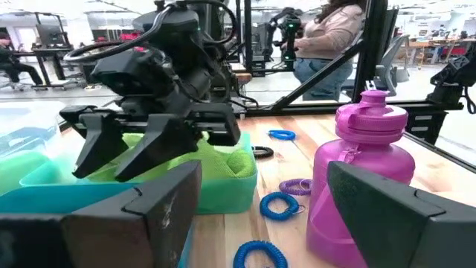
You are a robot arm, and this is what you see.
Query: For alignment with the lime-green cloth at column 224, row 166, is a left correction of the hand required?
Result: yes
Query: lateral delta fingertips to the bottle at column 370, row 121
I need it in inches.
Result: 3.8 inches to the right
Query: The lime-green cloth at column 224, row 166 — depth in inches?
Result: 12.2 inches
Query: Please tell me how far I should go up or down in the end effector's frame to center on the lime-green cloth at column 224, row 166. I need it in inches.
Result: 3.4 inches down
